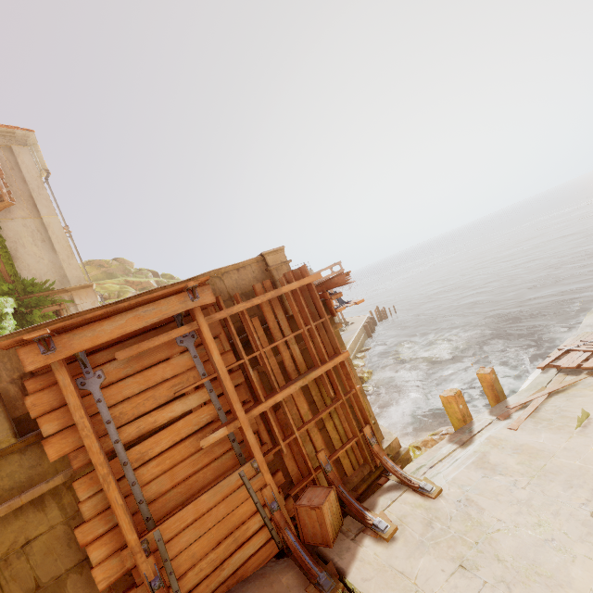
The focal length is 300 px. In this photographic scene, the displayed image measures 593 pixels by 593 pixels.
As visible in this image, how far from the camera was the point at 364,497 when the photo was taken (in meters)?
6.13

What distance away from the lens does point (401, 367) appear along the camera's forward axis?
63.7 feet

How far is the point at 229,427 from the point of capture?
5078 millimetres

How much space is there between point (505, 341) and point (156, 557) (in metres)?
20.4

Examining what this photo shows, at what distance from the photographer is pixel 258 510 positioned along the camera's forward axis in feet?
16.4

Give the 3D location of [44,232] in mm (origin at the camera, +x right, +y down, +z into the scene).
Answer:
(-12607, -3227, 14859)

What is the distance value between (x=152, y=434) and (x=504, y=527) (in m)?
5.61

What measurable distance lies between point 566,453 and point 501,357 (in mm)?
12247

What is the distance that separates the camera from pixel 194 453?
4957 millimetres

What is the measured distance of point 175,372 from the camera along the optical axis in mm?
5059

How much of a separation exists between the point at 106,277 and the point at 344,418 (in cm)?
3403

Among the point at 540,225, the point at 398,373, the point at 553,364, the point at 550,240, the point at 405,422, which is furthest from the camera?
the point at 540,225

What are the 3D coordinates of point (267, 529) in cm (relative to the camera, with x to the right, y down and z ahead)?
(-49, 395, 502)

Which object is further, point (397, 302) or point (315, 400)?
point (397, 302)

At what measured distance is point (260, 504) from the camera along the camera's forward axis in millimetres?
5035

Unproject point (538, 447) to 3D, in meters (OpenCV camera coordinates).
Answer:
(5.01, 3.13, 6.13)

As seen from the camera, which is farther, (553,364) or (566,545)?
(553,364)

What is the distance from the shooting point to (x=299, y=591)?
4262 mm

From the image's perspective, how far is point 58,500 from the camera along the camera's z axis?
4.15 m

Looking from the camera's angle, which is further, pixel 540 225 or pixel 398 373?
pixel 540 225

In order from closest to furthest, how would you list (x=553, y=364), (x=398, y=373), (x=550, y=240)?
(x=553, y=364)
(x=398, y=373)
(x=550, y=240)

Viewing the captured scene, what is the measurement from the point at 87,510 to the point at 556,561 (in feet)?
20.5

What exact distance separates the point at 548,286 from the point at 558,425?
24312 millimetres
